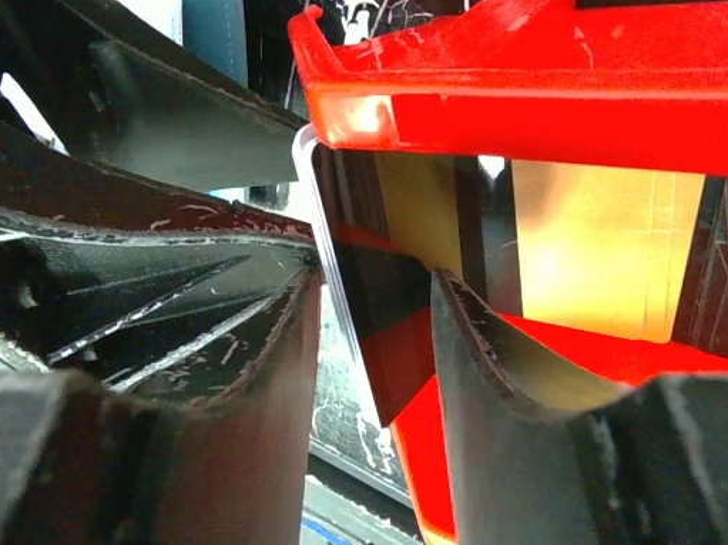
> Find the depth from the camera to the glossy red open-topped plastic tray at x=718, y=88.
The camera's distance to the glossy red open-topped plastic tray comes out to 56 mm.
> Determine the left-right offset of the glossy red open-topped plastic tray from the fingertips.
The arm's lateral step to align the jaws with the glossy red open-topped plastic tray is 35 mm right.
